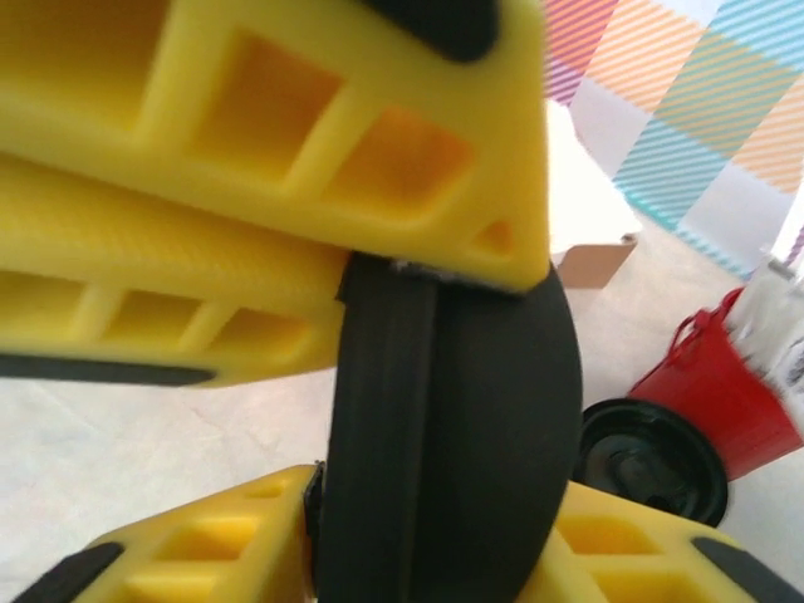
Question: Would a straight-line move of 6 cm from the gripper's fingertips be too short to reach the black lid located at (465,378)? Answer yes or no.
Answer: no

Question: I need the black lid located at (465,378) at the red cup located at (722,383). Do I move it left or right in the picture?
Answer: right

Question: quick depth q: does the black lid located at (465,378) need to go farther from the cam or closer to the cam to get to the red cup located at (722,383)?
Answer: farther

